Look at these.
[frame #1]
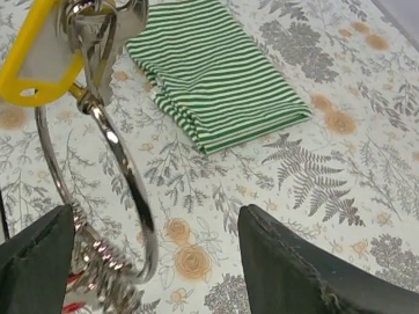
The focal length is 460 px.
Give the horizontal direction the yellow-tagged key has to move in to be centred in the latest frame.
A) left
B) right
B
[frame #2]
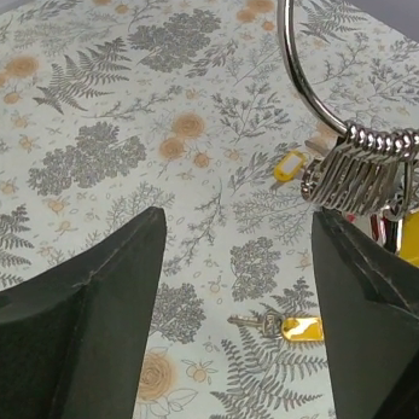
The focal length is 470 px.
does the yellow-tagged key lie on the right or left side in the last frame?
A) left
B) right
B
